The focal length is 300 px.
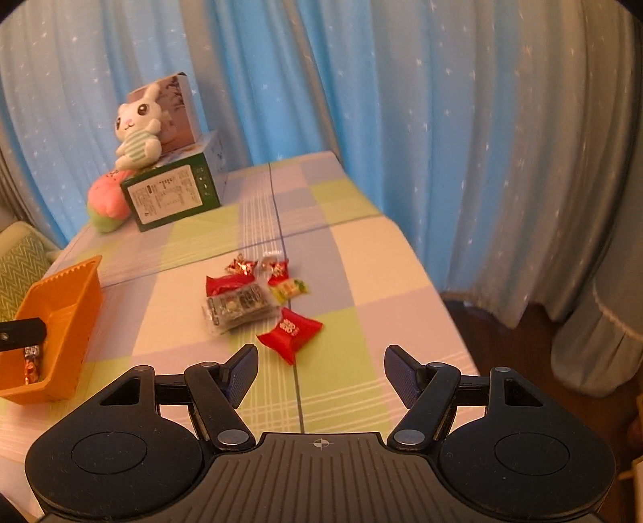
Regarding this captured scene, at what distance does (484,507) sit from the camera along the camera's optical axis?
3.4 centimetres

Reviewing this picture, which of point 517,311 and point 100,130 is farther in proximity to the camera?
point 517,311

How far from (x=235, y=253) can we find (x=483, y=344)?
106.9cm

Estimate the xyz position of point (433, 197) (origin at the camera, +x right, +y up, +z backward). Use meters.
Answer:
(0.354, 0.256, -0.877)

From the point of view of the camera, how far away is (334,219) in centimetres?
48.3

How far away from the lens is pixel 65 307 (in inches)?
16.52

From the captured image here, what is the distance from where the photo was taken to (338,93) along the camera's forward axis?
69.8cm

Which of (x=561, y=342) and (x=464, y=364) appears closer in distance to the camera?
(x=464, y=364)

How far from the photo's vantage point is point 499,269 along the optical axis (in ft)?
3.352

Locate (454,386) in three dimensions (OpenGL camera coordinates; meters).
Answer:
(0.039, -0.031, -0.078)

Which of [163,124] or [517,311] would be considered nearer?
[163,124]

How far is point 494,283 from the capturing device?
107.2 centimetres

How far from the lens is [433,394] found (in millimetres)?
75

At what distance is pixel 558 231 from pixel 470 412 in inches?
35.97

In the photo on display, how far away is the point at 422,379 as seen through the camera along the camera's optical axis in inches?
3.71

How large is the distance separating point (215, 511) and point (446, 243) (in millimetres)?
1101

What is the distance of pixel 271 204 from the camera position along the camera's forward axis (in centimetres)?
56.1

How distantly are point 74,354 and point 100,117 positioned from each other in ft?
2.872

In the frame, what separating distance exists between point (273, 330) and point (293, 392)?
64 mm

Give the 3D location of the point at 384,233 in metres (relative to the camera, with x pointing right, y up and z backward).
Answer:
(0.094, 0.067, -0.436)

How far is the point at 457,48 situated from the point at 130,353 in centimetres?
96.2

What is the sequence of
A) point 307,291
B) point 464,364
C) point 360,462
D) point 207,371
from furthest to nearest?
point 307,291 > point 464,364 > point 207,371 > point 360,462

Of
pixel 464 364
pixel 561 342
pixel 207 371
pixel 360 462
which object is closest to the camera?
pixel 360 462
